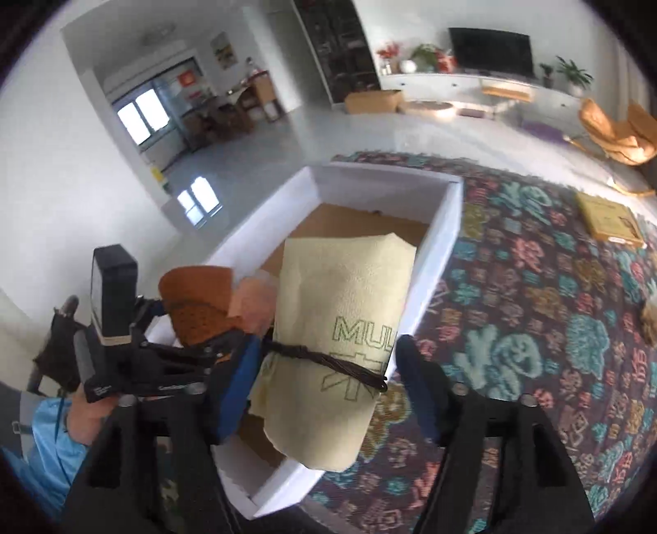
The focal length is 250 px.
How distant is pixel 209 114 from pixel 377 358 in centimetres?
507.2

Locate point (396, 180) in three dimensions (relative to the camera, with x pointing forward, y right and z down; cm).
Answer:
(38.9, 11.7, -15.1)

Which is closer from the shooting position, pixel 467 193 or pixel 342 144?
pixel 467 193

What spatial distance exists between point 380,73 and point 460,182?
2975mm

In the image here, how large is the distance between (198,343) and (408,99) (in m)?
3.15

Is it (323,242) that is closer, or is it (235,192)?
(323,242)

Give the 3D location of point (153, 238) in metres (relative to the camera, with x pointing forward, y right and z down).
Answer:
(1.689, -1.376, -0.268)

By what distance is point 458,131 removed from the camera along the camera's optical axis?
172.8 centimetres

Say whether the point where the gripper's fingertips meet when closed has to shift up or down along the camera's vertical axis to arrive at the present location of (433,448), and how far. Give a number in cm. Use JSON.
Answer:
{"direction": "down", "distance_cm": 15.9}

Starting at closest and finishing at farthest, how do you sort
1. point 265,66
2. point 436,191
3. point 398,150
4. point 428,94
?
point 436,191
point 398,150
point 428,94
point 265,66

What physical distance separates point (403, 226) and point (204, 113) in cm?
505.4

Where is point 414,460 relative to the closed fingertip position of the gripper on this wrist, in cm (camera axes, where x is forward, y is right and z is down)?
(8.1, 9.7, 17.1)

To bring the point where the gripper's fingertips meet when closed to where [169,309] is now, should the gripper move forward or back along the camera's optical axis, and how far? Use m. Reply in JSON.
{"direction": "forward", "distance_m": 0.101}

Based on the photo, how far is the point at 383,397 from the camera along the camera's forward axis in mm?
272

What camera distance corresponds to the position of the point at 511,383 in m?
0.22

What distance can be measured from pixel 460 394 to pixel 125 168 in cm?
211.5

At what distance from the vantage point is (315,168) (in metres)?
0.48

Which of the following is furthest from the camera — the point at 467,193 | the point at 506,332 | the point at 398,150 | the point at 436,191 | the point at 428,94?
the point at 428,94

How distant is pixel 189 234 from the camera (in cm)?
203.8

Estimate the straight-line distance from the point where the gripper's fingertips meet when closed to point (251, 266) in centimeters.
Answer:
35.2

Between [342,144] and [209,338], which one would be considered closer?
[209,338]

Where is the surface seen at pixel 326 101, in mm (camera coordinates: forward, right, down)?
(3441, 26, -2756)

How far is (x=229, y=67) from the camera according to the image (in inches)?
132.00

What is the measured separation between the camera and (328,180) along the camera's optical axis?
0.48 metres

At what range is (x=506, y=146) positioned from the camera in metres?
1.42

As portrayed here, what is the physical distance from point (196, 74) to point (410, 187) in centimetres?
591.5

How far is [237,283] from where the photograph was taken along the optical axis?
1.419ft
